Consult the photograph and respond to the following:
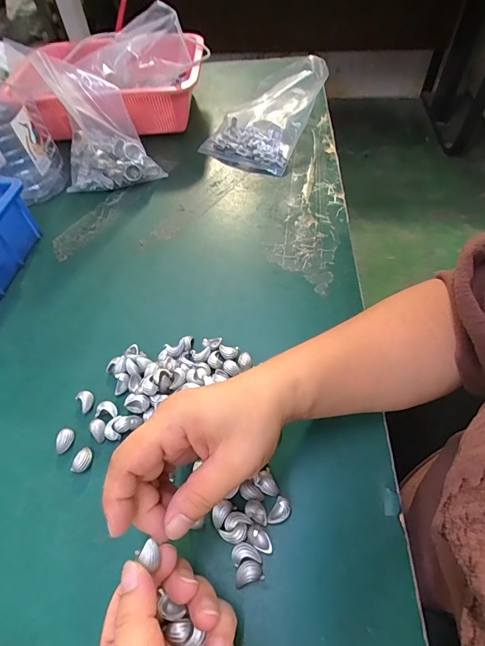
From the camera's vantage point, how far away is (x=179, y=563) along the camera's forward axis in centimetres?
21.3

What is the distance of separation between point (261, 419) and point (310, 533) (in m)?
0.109

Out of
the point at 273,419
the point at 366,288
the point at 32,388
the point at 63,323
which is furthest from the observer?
the point at 366,288

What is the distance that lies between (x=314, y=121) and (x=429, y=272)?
97.4cm

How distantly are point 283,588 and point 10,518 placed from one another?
0.690 ft

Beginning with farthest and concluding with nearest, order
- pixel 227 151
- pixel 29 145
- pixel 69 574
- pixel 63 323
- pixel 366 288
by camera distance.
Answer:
pixel 366 288 > pixel 227 151 > pixel 29 145 > pixel 63 323 > pixel 69 574

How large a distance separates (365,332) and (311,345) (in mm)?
43

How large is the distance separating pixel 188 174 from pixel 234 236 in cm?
15.4

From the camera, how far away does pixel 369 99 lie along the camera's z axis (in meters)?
2.039

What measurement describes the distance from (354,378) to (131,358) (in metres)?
0.199

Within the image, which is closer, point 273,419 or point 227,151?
point 273,419

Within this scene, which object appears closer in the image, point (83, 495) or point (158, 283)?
point (83, 495)

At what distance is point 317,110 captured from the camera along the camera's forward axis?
0.591 metres

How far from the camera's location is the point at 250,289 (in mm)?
403

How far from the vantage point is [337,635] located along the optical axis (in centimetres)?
22.6

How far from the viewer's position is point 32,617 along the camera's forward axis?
0.800 ft

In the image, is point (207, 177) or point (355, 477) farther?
point (207, 177)

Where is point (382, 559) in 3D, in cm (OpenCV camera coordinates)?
(9.5, 16.0, 24.7)

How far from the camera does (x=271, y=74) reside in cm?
61.2

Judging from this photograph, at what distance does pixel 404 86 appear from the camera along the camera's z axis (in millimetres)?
2030

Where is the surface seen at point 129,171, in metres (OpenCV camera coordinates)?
(-0.155, -0.207, 0.499)

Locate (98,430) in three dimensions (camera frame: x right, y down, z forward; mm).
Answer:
(-121, 90, 308)

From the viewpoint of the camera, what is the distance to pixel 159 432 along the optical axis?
0.200 meters
